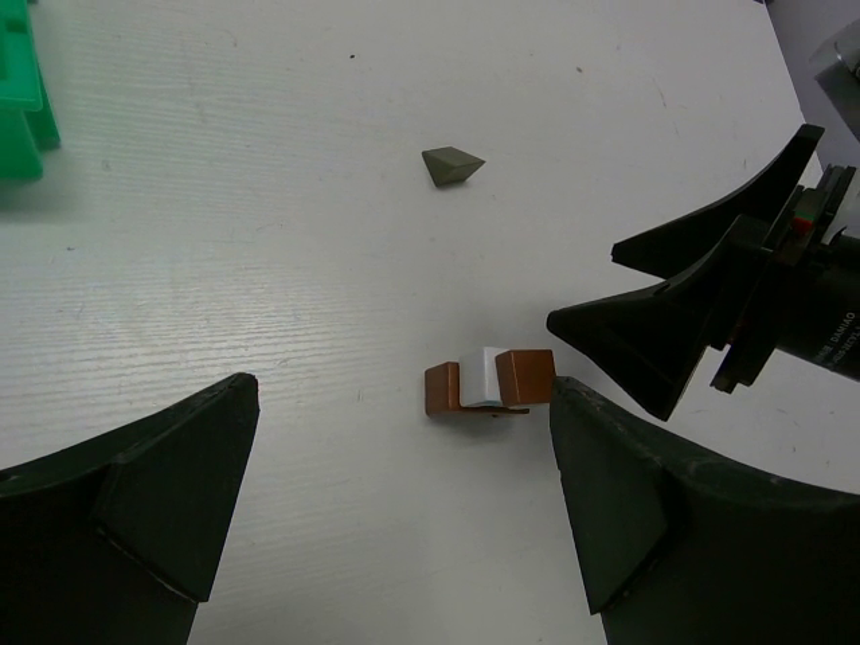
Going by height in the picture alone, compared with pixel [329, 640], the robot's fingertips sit higher.
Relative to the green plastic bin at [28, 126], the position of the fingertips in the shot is lower.
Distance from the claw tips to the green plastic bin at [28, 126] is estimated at 0.22 meters.
